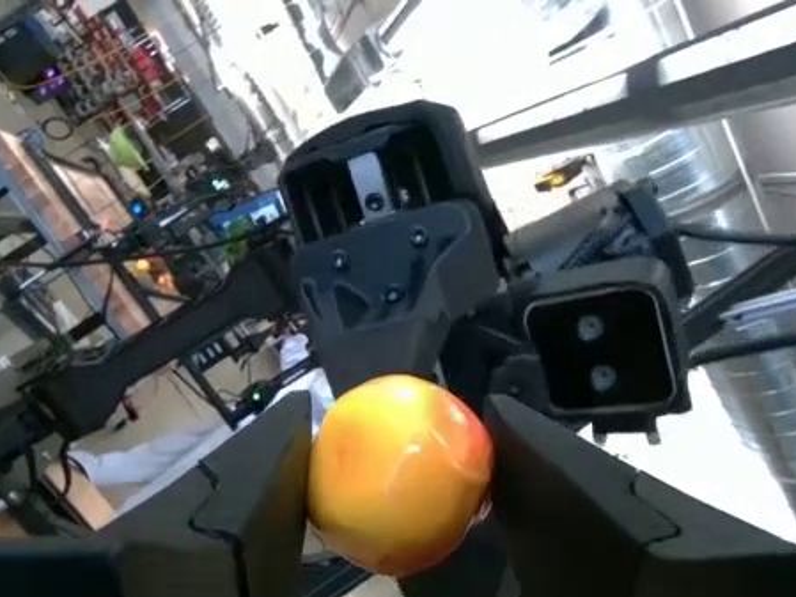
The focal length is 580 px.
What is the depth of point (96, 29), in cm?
493.2
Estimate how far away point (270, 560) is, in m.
0.070
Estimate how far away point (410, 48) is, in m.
3.953
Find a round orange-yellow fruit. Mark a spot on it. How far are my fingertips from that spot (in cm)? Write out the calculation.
Where the fingertips would meet: at (393, 423), depth ≈ 11.0 cm
Round orange-yellow fruit: at (401, 461), depth ≈ 8.8 cm
Ahead = object depth - fingertip depth = 8.8 - 11.0 = -2.2 cm
Right of the fingertips ≈ -0.1 cm
Down from the fingertips ≈ 0.2 cm
Straight-line distance = √(ahead² + right² + down²) = √((-2.2)² + (-0.1)² + 0.2²) = 2.2 cm
